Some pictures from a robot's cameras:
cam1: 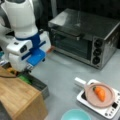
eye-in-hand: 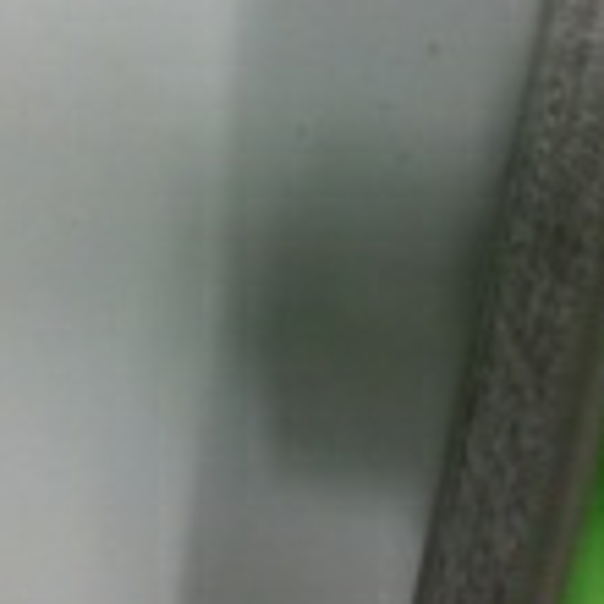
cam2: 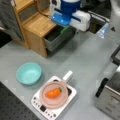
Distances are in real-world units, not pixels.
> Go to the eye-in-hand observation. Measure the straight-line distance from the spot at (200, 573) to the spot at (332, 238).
distance from the spot at (200, 573) to the spot at (332, 238) is roughly 0.11m
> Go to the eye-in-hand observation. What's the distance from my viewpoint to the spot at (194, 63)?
Looking through the camera, the spot at (194, 63) is about 0.23m away.
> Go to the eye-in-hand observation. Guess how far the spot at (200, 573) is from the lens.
The distance from the camera to the spot at (200, 573) is 0.26m.
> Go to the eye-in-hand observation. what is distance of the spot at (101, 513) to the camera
The spot at (101, 513) has a depth from the camera of 0.25m.
